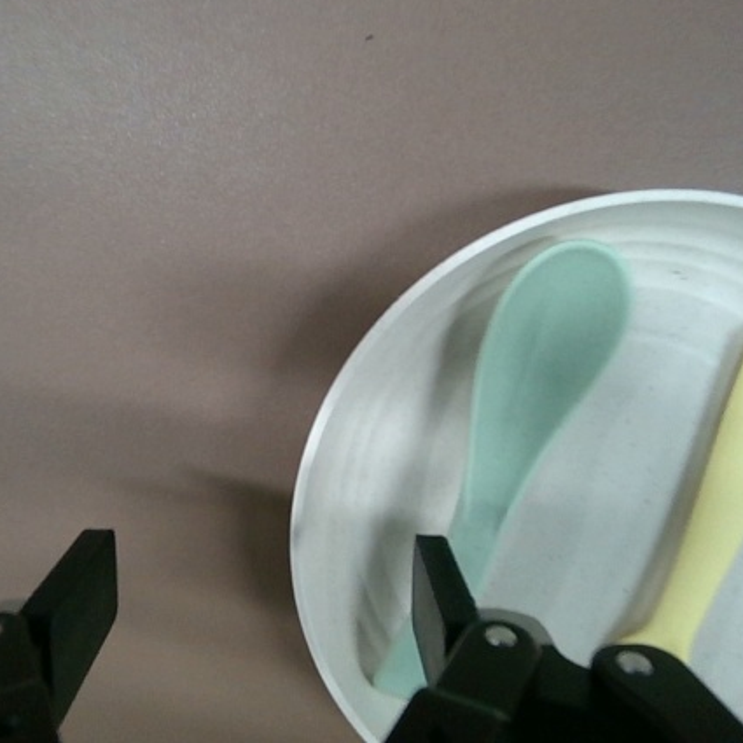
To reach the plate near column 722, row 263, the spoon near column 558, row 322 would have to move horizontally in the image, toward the right.
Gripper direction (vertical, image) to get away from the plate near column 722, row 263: down.
